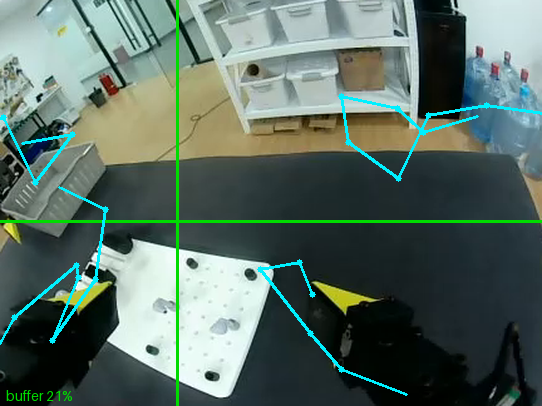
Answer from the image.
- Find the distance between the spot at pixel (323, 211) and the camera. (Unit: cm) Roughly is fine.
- 33 cm
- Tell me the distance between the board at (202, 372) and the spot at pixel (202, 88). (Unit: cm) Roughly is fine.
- 286 cm
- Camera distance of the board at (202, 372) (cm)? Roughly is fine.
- 23 cm
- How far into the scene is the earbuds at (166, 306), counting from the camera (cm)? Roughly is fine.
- 26 cm
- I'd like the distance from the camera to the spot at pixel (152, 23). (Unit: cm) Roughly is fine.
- 277 cm
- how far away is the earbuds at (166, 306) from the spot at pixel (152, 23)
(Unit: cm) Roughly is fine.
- 389 cm
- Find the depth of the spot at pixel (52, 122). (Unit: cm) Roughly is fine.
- 310 cm
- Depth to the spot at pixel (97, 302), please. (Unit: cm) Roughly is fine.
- 8 cm
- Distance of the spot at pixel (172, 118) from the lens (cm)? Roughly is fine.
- 235 cm
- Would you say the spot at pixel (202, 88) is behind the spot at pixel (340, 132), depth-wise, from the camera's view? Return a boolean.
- true
